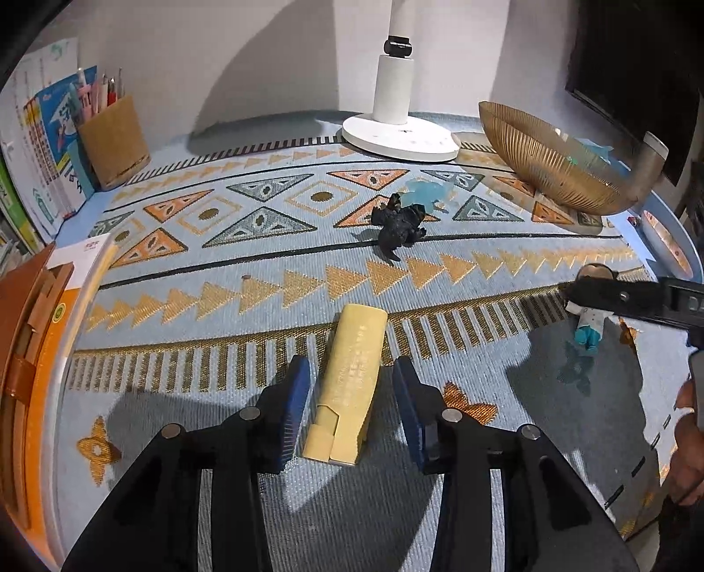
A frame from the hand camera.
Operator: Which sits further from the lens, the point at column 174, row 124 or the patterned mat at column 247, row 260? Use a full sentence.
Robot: Looking at the patterned mat at column 247, row 260 and the point at column 174, row 124, the one further back is the point at column 174, row 124.
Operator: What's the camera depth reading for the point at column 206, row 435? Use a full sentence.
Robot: In this image, the depth of the point at column 206, row 435 is roughly 2.6 inches.
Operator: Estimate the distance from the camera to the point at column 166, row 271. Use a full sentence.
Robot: The camera is separated from the point at column 166, row 271 by 6.5 inches.
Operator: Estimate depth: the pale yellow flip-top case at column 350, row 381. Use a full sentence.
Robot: Measured from the camera, the pale yellow flip-top case at column 350, row 381 is 4.6 inches away.
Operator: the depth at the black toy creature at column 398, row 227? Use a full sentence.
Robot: The black toy creature at column 398, row 227 is at a depth of 6.9 inches.
